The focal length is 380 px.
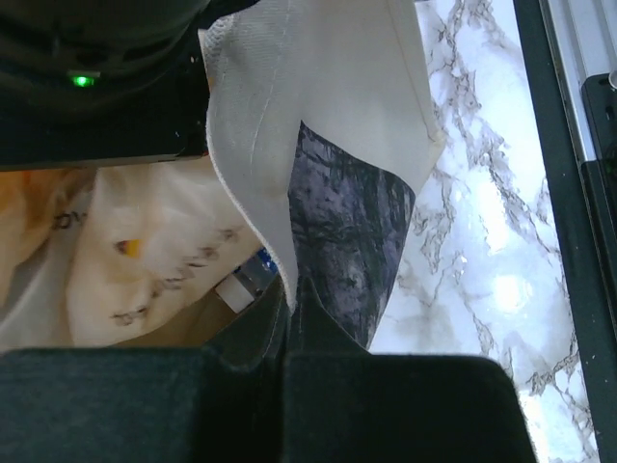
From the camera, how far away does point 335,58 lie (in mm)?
192

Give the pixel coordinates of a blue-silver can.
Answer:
[252, 275]

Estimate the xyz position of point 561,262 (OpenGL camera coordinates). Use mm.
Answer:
(231, -25, -345)

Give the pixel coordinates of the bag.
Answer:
(125,256)

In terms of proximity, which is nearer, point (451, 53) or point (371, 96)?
point (371, 96)

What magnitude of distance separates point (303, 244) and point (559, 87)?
381 millimetres

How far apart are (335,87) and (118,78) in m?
0.133

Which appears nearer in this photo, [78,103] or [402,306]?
[78,103]

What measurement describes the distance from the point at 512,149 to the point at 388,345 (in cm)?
23.4

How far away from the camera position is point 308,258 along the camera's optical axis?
16.4 cm

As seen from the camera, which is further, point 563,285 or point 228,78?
point 563,285

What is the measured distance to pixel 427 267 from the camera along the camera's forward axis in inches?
14.58

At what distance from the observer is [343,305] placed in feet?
0.565

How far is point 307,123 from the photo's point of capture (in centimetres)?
18.0

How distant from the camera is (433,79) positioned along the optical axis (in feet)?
1.385

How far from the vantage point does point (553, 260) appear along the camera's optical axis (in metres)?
0.346

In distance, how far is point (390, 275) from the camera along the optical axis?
22.2cm

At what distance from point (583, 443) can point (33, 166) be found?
40.8cm

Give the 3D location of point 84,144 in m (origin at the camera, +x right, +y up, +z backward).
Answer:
(-0.068, 0.027, -0.111)
